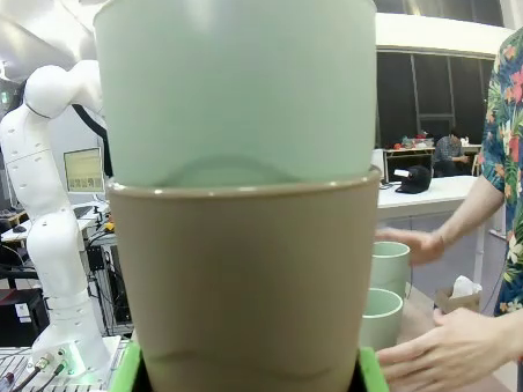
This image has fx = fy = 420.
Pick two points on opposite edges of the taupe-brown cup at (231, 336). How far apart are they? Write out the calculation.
Physical size ≈ 6.1 cm
Edges: (139, 342), (359, 329)
Size in pixels = sqrt((359 - 139)^2 + (342 - 329)^2) = 220 px
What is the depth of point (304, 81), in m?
0.079
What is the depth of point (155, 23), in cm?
7.7
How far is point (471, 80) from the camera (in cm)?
564.5
